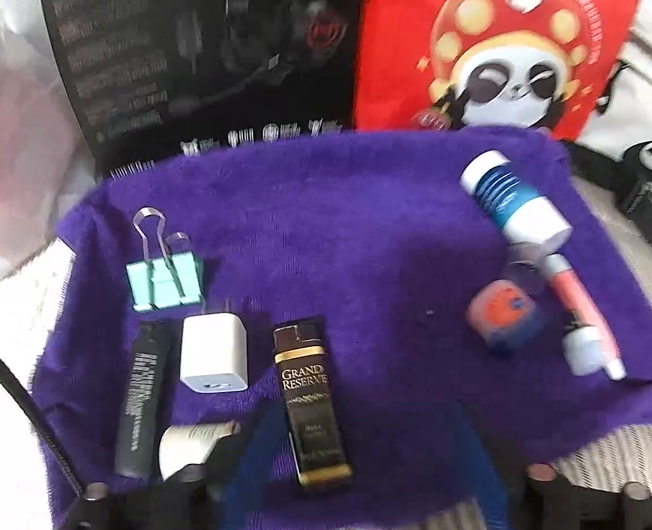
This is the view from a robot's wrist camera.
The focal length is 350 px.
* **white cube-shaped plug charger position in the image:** (214, 355)
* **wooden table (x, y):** not found
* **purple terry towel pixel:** (349, 239)
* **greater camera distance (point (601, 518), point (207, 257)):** point (207, 257)
